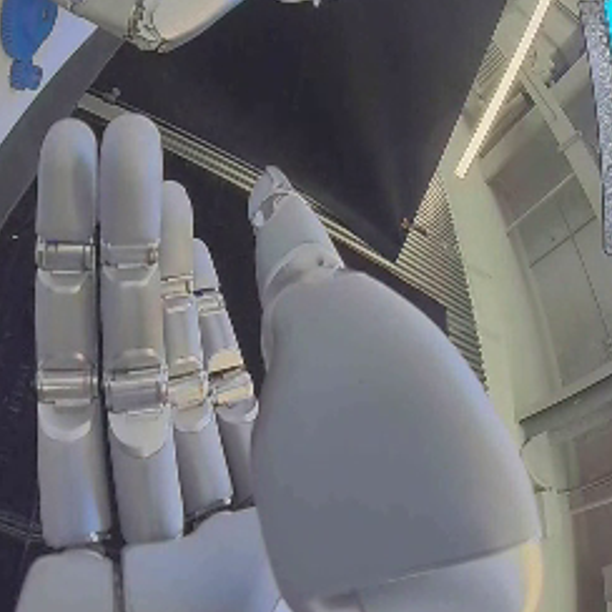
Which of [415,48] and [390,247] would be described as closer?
[415,48]

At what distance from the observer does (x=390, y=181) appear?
3.817 feet

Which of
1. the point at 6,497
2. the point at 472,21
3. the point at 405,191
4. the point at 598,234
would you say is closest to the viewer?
the point at 6,497

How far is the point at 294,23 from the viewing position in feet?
2.755

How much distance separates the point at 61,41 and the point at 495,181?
3.503 metres

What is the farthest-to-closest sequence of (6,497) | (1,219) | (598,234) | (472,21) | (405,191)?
(598,234) > (405,191) > (472,21) > (6,497) > (1,219)

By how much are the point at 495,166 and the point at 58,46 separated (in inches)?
133.95

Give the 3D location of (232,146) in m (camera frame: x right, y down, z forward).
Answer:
(-0.240, -0.417, 1.042)

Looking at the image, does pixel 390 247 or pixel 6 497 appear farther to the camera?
pixel 390 247

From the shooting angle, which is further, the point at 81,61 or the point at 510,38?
the point at 510,38

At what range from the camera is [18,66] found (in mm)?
163

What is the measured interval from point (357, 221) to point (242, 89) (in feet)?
1.886

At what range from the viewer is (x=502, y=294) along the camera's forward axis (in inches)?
85.29

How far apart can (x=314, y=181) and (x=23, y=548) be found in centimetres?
118.4

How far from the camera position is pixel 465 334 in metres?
1.682

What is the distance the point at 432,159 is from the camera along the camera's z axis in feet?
3.658

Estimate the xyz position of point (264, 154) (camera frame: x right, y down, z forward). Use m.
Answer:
(-0.136, -0.403, 1.073)

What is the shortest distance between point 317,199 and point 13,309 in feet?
3.193

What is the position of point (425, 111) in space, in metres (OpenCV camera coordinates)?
(0.397, -0.513, 1.012)

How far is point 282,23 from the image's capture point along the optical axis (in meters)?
0.833

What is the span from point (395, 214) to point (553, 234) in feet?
6.866

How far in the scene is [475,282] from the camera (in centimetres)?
196.7

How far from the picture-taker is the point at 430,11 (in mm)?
822
